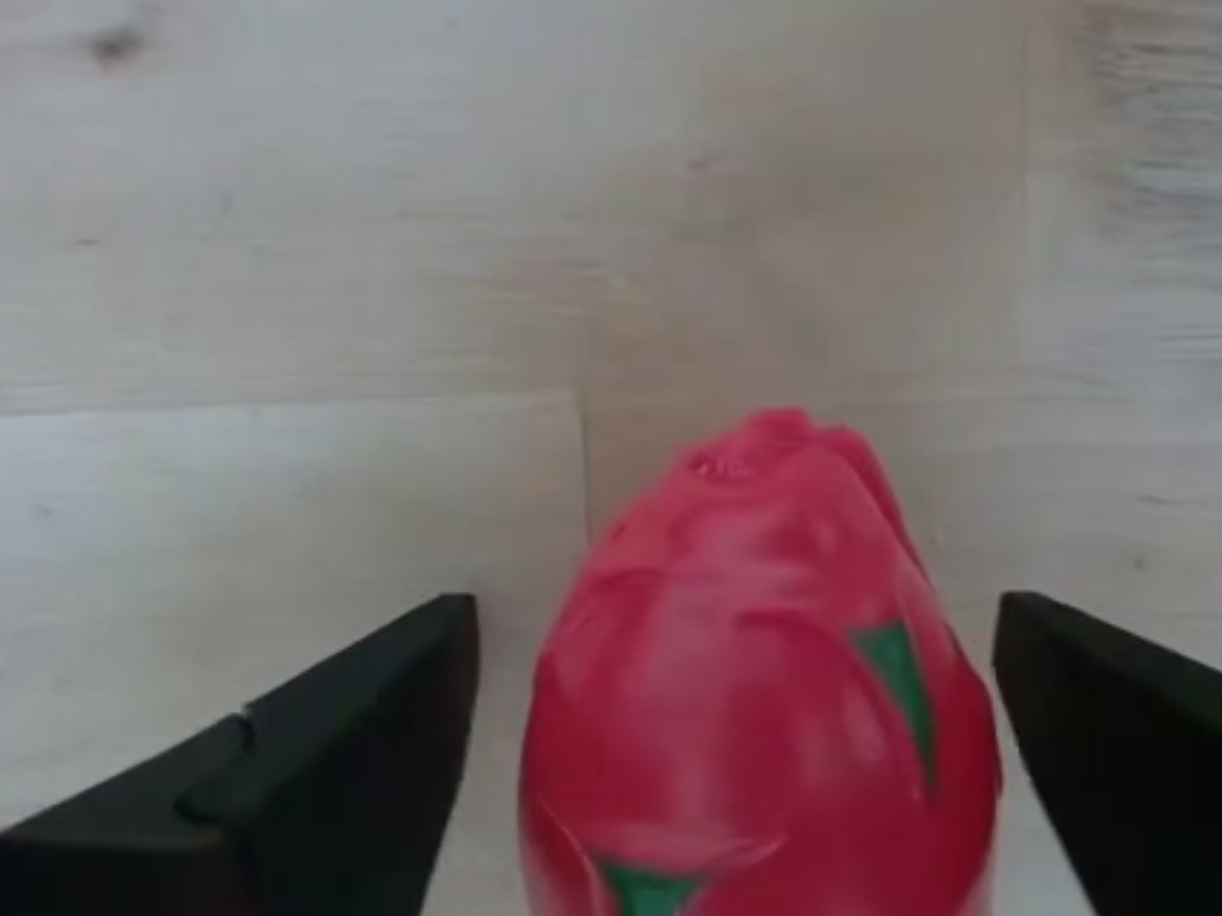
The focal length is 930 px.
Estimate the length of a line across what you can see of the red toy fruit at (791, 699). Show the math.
True size ≈ 4.3 cm
Opposite edges: (533, 699), (988, 699)
Apparent size = 988 - 533 = 455 px
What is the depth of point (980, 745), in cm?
8.6
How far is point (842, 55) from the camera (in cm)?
10.9
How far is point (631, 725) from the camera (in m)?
0.078
